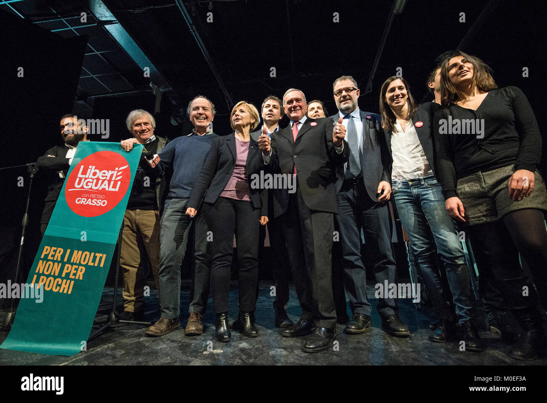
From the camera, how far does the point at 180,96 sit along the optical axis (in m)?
6.20

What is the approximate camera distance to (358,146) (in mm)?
2148

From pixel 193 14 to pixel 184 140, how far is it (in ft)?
10.1

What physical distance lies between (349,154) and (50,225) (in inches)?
90.6

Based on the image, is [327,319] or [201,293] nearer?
[327,319]

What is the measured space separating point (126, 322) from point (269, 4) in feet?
15.7

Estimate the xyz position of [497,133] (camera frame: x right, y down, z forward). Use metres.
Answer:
(1.29, -0.39, 1.54)

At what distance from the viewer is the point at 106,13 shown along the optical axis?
4.42 metres

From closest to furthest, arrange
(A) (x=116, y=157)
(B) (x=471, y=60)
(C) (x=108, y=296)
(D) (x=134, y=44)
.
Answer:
1. (B) (x=471, y=60)
2. (A) (x=116, y=157)
3. (C) (x=108, y=296)
4. (D) (x=134, y=44)

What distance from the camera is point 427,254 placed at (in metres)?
1.80

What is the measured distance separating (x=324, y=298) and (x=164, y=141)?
2.19 meters

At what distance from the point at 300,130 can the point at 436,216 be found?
110 cm

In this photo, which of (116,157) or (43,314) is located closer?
(43,314)

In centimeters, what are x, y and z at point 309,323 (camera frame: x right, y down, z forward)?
(26, 88, 192)

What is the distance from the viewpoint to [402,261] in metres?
5.52

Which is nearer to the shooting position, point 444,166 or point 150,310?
point 444,166

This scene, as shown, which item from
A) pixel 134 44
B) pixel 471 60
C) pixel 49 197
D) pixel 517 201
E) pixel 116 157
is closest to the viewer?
pixel 517 201

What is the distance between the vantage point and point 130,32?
4.68 meters

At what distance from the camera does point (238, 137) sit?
2.23 meters

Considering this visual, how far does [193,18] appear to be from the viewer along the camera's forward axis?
14.3 feet

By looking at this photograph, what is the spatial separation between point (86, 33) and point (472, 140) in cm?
652

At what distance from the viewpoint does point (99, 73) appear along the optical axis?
243 inches

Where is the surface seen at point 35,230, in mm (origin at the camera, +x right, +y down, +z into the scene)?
(-2958, 362, 3336)
